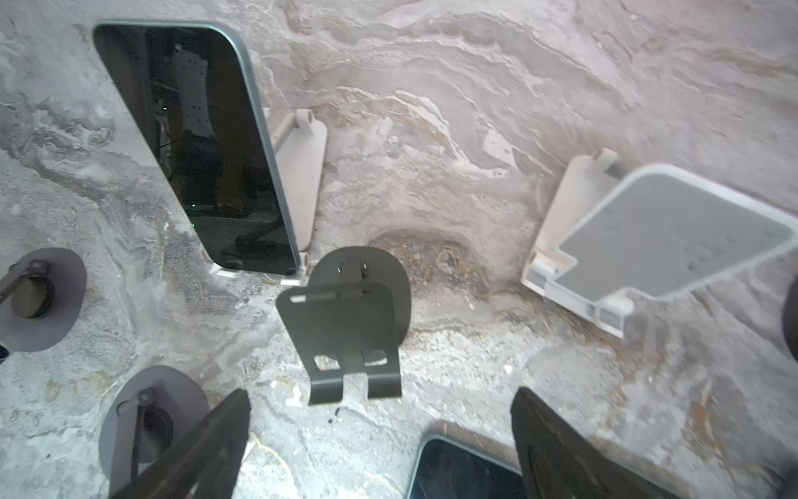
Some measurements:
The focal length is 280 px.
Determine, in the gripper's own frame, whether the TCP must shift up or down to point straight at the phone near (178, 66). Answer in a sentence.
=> In gripper coordinates, pointing straight at the phone near (178, 66) requires the gripper to move up.
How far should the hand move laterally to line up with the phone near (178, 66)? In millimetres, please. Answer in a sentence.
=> The left-right offset of the phone near (178, 66) with respect to the end effector is 88 mm to the left.
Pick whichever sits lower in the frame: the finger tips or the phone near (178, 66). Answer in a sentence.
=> The finger tips are lower in the frame.
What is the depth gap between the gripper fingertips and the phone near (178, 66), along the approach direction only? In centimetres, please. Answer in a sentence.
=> Measured along the approach axis, the fingertips are short of the phone near (178, 66) by 8.6 cm.
